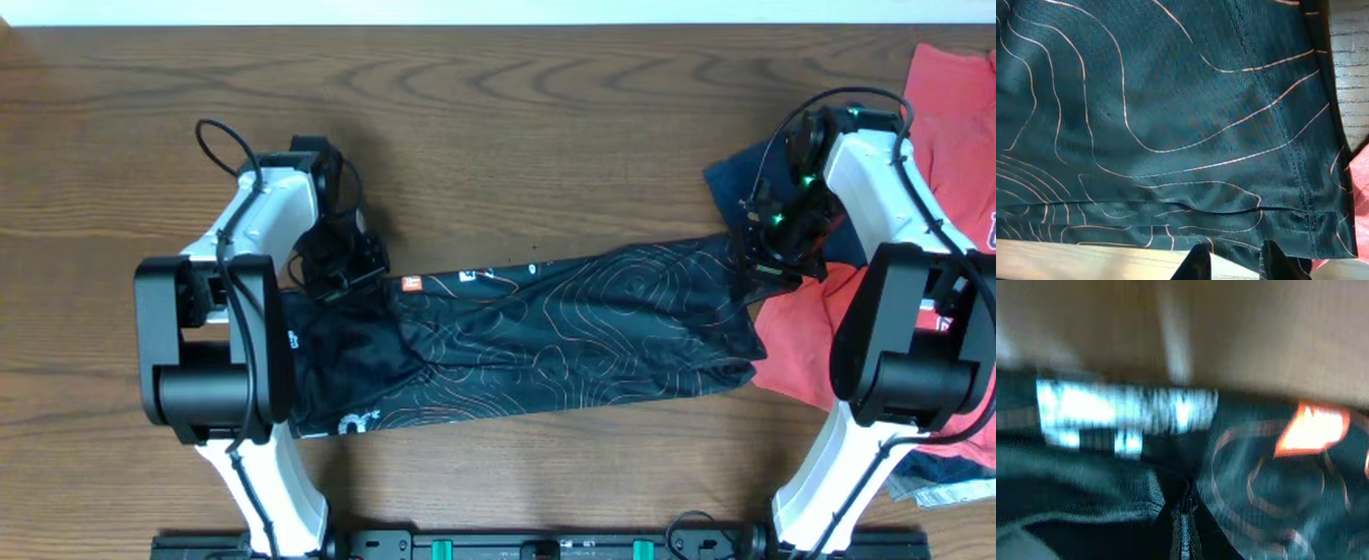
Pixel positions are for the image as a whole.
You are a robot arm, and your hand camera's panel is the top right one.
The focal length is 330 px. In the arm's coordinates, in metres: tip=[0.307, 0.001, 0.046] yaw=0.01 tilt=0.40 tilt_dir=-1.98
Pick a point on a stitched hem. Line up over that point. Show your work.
Stitched hem: at (1297, 219)
Where the gripper would land: (1256, 140)
Gap right in the image ≈ 0.023 m
Gap up in the image ≈ -0.042 m
Image right, in the arm's axes = (cos(yaw), sin(yaw)) = (cos(0.01), sin(0.01)) = (1.000, 0.010)
Image up, in the arm's axes = (-sin(yaw), cos(yaw)) = (-0.010, 1.000)
Move = gap right × image right + gap up × image up = 0.023 × (1.000, 0.010) + (-0.042) × (-0.010, 1.000) = (0.023, -0.042) m
Goal = tip + move = (0.307, 0.001) + (0.023, -0.042) = (0.330, -0.041) m
Distance to move = √(0.023² + (-0.042)²) = 0.048 m
Lined up to begin with (within 0.02 m)? 0.048 ≥ 0.02, so no
